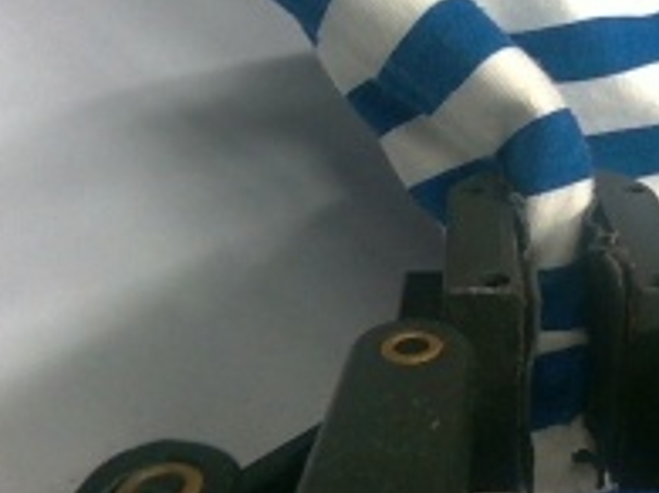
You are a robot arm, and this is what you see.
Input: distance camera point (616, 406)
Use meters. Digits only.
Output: 0.076
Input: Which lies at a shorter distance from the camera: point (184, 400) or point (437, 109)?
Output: point (437, 109)
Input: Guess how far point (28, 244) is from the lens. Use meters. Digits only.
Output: 0.140
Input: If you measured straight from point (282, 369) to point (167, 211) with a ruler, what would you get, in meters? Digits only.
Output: 0.038
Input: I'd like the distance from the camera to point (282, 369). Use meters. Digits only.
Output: 0.148
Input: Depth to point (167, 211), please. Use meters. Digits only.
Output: 0.151
